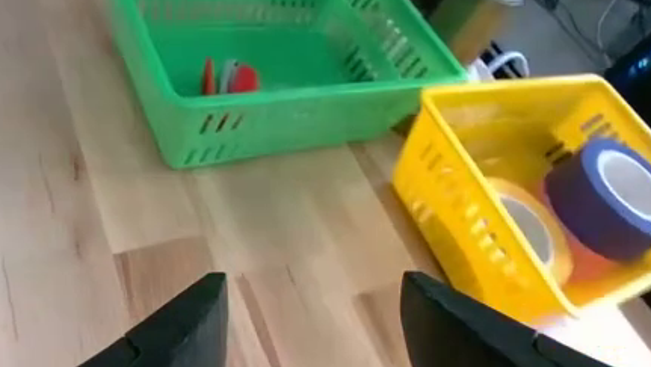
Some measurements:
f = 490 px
The photo places the surface at (x=274, y=185) at a depth of 23.2 centimeters.
The depth of the surface at (x=103, y=142) is 20.6 centimeters.
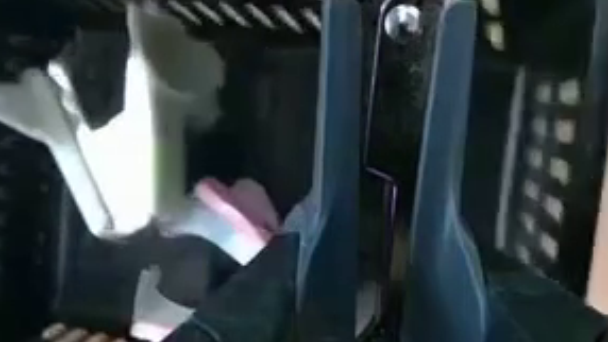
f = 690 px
The photo places the surface at (x=330, y=228) at a depth of 8.7 centimeters.
The depth of the surface at (x=45, y=319) is 19.9 centimeters.
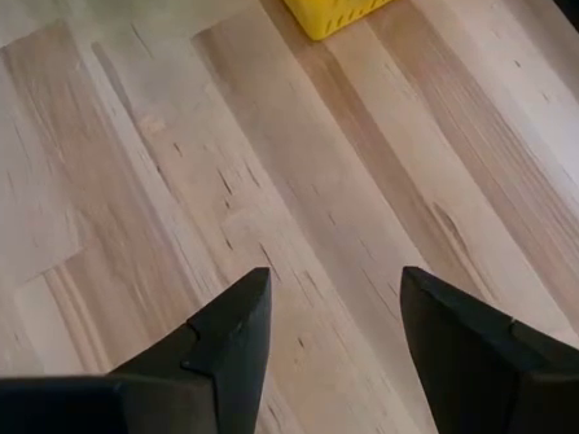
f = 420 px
The photo places the surface at (x=145, y=66) at a depth of 22.0 centimeters.
The depth of the surface at (x=1, y=320) is 19.9 centimeters.
